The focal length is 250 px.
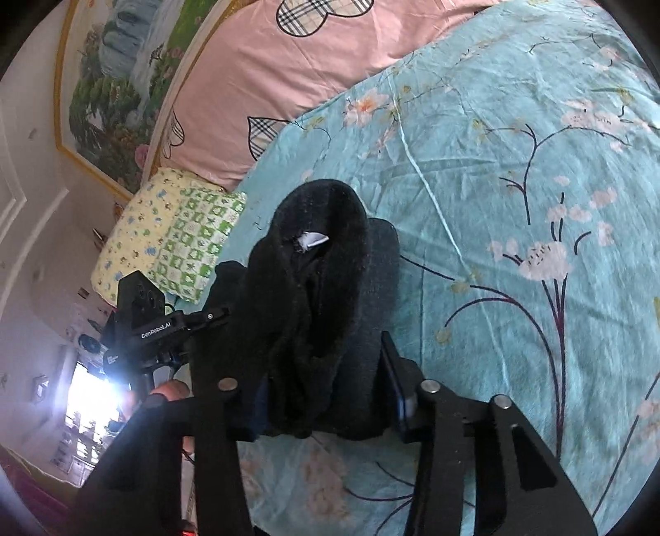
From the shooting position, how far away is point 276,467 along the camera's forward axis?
154 millimetres

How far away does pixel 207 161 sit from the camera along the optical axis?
66.4 cm

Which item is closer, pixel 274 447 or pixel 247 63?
pixel 274 447

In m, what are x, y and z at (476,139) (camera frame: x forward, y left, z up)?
(0.149, -0.113, 0.099)

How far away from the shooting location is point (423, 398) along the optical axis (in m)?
0.070

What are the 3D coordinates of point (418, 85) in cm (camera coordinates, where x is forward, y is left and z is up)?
(27.2, -12.9, 26.4)

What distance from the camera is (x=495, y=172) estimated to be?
12.5cm

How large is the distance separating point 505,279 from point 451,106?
0.658 feet

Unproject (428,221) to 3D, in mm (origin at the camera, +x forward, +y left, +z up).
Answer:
(157, -67, 33)

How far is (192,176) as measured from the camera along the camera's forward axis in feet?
2.352

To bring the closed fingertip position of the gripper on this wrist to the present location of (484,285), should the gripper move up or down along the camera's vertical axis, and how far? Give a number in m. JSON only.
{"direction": "up", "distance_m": 0.030}

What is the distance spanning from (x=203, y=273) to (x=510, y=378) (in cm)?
67.1

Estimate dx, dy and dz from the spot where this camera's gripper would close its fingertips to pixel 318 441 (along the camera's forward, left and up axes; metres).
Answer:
(0.010, 0.007, -0.075)

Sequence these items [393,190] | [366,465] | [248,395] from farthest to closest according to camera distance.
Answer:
[393,190] → [366,465] → [248,395]

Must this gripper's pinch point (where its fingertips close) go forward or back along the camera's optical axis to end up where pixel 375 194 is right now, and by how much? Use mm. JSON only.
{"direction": "forward", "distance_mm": 110}

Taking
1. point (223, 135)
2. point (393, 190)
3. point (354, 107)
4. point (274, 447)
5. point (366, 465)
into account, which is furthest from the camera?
point (223, 135)

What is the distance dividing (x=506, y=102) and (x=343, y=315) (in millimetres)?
213

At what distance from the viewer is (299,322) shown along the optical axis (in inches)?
4.49

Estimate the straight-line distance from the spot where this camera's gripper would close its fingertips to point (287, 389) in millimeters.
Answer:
37

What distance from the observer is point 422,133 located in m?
0.215

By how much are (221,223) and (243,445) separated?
582 mm

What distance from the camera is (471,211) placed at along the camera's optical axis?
0.129 metres

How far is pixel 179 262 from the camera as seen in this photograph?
1.995 ft

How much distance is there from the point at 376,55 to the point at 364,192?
372mm

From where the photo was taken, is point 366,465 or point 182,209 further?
point 182,209

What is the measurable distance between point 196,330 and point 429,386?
17.1 cm

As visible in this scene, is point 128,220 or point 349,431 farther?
point 128,220
